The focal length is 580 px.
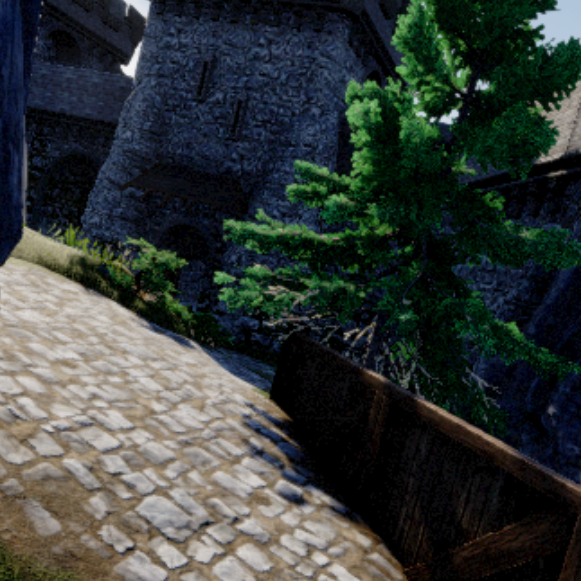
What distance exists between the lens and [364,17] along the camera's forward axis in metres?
24.5

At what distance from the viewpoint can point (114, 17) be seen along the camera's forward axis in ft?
125

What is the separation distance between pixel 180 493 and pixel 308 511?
1448 mm

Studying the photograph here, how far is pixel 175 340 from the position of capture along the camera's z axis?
36.4 feet

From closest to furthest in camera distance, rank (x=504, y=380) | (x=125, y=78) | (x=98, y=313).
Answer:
(x=98, y=313) < (x=504, y=380) < (x=125, y=78)

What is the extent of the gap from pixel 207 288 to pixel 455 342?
17213 mm

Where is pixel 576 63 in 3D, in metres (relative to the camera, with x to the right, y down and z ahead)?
(4.29, -3.37, 8.61)

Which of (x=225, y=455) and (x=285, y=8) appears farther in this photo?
(x=285, y=8)

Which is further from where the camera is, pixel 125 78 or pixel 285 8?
pixel 125 78

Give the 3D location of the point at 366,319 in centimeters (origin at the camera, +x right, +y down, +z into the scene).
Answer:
(329, 128, 2450)

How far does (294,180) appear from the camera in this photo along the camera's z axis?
2388cm

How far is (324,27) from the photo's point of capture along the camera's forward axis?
24.3 metres

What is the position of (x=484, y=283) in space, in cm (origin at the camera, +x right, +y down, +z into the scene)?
(619, -20, 1798)

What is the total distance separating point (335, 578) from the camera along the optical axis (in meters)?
4.95

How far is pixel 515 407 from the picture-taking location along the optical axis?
37.5ft

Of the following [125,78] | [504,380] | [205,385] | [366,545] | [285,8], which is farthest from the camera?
[125,78]

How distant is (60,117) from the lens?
110ft

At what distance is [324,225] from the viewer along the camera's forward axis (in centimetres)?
2467

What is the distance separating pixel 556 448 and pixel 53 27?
3656 centimetres

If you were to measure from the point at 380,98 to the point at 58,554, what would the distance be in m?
7.27

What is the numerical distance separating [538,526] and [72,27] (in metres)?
39.4

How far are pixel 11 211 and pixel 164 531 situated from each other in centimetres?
288

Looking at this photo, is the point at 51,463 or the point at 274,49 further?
the point at 274,49
